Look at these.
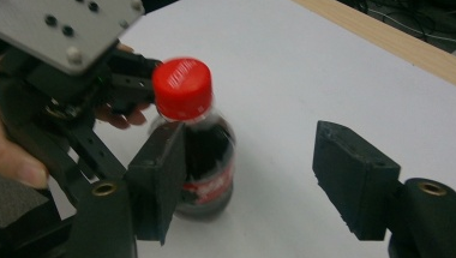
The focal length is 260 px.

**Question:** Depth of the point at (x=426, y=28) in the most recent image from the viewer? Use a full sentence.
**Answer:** The point at (x=426, y=28) in the most recent image is at a depth of 1.384 meters.

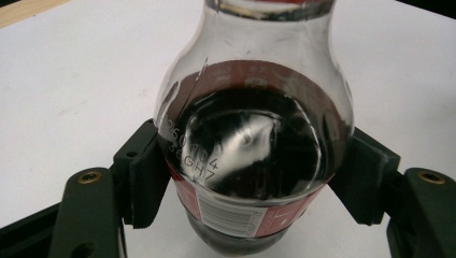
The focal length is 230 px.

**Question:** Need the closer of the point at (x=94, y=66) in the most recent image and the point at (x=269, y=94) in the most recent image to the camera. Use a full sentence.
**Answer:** Of the point at (x=269, y=94) in the most recent image and the point at (x=94, y=66) in the most recent image, the one nearer the lens is the point at (x=269, y=94) in the most recent image.

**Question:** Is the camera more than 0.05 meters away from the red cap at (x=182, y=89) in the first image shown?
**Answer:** Yes.

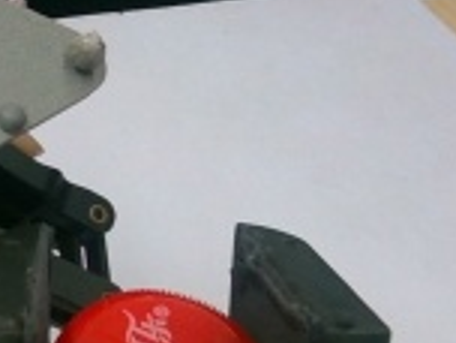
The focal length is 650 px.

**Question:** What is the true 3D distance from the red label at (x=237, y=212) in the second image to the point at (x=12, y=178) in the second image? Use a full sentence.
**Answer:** The distance separating the red label at (x=237, y=212) in the second image and the point at (x=12, y=178) in the second image is roughly 0.212 meters.

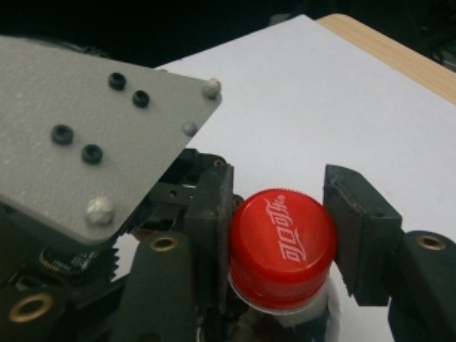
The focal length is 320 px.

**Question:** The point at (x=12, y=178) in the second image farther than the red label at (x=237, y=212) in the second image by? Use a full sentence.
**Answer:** Relative to the camera, the point at (x=12, y=178) in the second image is deeper than the red label at (x=237, y=212) in the second image by 0.117 meters.

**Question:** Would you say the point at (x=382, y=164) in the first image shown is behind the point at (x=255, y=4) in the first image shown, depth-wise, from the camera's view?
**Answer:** No.

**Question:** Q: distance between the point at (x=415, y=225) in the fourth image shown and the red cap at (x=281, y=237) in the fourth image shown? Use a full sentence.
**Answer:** The 3D distance between the point at (x=415, y=225) in the fourth image shown and the red cap at (x=281, y=237) in the fourth image shown comes to 0.254 meters.

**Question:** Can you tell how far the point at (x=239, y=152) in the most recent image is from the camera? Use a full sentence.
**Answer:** The point at (x=239, y=152) in the most recent image is at a depth of 0.365 meters.

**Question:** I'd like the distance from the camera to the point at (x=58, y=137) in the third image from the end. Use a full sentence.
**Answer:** The camera sees the point at (x=58, y=137) in the third image from the end at a depth of 0.210 meters.

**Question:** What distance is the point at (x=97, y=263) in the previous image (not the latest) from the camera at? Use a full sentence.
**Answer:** The point at (x=97, y=263) in the previous image (not the latest) sits 0.162 meters from the camera.

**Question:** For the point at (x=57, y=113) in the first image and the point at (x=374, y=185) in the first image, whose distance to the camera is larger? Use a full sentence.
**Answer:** Depth comparison of the point at (x=57, y=113) in the first image and the point at (x=374, y=185) in the first image: the farther is the point at (x=57, y=113) in the first image.

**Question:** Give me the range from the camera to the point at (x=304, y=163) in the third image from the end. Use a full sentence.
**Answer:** Relative to the camera, the point at (x=304, y=163) in the third image from the end sits at a depth of 0.068 meters.

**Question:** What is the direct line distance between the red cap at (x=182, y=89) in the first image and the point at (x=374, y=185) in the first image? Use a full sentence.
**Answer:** The vector from the red cap at (x=182, y=89) in the first image to the point at (x=374, y=185) in the first image has a length of 0.089 meters.

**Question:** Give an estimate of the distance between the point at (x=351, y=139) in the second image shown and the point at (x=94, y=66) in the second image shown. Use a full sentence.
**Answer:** A string stretched from the point at (x=351, y=139) in the second image shown to the point at (x=94, y=66) in the second image shown would measure 0.274 meters.

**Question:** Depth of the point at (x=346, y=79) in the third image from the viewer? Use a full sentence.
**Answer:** The camera sees the point at (x=346, y=79) in the third image at a depth of 0.486 meters.

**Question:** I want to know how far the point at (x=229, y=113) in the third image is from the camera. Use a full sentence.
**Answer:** The point at (x=229, y=113) in the third image is at a depth of 0.438 meters.

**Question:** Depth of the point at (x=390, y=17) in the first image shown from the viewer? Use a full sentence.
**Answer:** In camera coordinates, the point at (x=390, y=17) in the first image shown has a depth of 1.452 meters.

